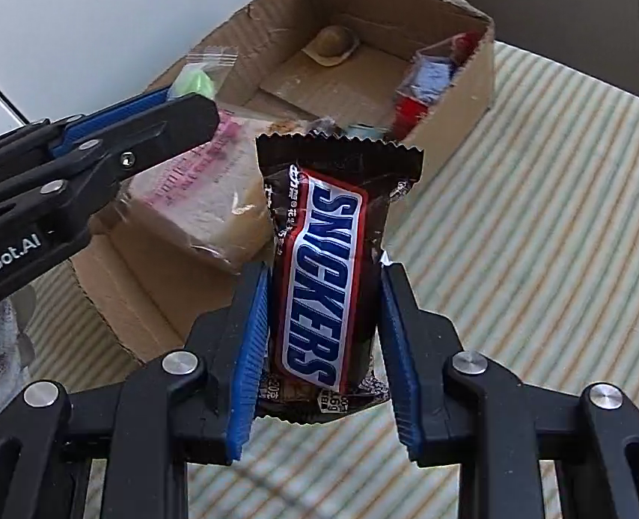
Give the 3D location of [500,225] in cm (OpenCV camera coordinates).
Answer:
(9.8, -1.5, 23.7)

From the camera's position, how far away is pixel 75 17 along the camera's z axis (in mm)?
274

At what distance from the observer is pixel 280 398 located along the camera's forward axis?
11.9cm

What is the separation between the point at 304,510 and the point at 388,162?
0.17 m

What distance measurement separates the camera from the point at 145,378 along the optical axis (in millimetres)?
79

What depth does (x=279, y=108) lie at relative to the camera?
1.035 ft

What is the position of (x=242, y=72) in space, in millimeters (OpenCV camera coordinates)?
(-57, -135, 314)

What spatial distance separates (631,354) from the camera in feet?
0.62

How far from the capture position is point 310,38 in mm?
337

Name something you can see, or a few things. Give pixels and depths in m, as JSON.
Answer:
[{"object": "striped cloth", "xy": [576, 210], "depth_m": 0.227}]

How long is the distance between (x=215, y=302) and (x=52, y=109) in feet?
0.67

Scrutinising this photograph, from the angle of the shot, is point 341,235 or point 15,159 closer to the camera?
point 341,235

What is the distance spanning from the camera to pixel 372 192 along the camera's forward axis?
11.3 cm

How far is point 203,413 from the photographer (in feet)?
0.25

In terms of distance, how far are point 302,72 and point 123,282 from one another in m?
0.20

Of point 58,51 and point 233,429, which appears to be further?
point 58,51

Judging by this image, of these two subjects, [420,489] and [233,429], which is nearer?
[233,429]

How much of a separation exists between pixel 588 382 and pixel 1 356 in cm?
24.9
